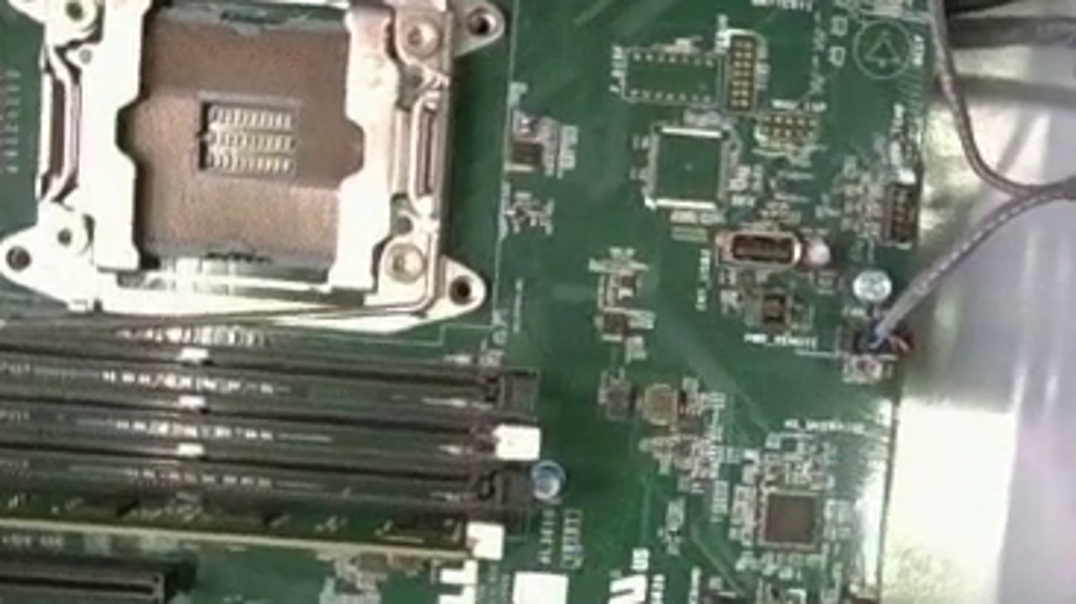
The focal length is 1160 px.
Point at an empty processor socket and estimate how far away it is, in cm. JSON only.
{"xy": [250, 136], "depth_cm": 24.2}
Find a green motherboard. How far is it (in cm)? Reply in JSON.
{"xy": [658, 250], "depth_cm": 24.8}
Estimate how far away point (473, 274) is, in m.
0.246
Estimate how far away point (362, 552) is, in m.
0.246
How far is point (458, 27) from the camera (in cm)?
24.0
